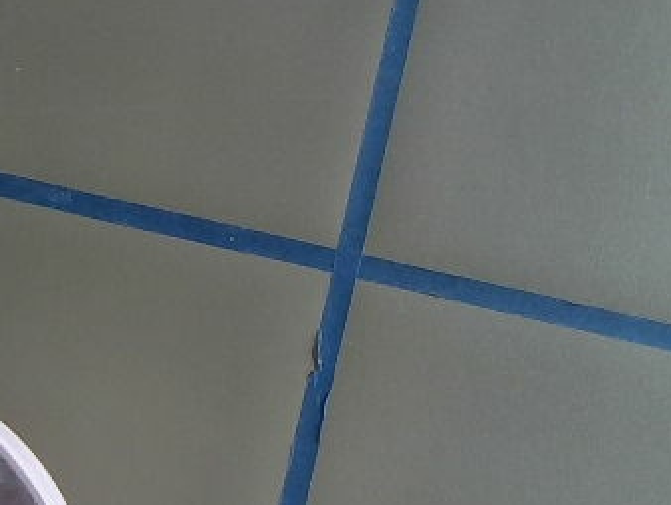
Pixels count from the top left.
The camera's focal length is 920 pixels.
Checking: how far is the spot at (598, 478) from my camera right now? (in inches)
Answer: It's about 14.8 inches away.
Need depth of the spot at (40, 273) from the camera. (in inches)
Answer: I'd say 14.5 inches.
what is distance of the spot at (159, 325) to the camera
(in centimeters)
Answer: About 37.0 centimeters.
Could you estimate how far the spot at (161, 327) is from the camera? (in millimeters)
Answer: That's 370 millimeters.
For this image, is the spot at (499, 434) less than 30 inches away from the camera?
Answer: yes
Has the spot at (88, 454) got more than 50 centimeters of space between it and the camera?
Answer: no
